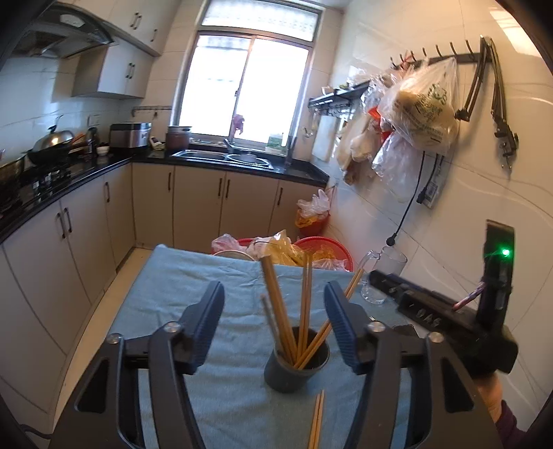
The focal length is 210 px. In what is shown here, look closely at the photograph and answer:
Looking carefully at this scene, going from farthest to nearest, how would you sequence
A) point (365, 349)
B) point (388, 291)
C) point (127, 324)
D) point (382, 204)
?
1. point (382, 204)
2. point (127, 324)
3. point (388, 291)
4. point (365, 349)

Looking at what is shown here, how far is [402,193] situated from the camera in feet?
2.160

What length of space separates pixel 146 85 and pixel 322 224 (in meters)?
1.999

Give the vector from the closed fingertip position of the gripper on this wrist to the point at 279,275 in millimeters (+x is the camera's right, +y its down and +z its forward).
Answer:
(13, 88, 438)

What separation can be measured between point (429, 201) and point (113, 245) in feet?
5.681

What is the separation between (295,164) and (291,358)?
1.756 metres

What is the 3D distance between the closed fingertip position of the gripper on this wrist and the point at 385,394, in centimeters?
9.3

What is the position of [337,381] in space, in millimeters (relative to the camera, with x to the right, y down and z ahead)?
(116, 282, 308)

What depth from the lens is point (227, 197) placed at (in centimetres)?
144.8

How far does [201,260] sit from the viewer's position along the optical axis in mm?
542

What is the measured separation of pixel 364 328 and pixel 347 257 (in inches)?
36.29

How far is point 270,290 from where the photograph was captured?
10.23 inches

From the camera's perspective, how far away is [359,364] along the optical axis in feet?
0.221

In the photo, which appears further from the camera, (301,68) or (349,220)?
(301,68)

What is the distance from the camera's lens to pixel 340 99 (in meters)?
1.164

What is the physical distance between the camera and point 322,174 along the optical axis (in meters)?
1.543

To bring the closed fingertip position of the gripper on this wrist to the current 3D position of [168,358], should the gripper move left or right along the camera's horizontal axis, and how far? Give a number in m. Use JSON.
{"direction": "left", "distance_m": 0.040}

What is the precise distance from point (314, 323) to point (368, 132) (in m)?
0.852

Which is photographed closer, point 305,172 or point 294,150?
point 305,172

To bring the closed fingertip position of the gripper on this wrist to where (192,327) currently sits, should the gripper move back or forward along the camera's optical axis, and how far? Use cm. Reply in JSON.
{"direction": "back", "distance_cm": 5.0}

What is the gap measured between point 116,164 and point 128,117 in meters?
0.909

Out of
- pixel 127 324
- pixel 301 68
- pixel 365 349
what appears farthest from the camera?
pixel 301 68

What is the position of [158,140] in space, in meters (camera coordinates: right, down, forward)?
(-1.085, -0.831, 1.636)

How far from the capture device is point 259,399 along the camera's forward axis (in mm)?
259

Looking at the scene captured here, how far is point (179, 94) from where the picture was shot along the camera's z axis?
154.4 cm

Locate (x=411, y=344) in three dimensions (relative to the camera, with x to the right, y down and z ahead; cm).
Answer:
(6.1, 5.2, 7.0)
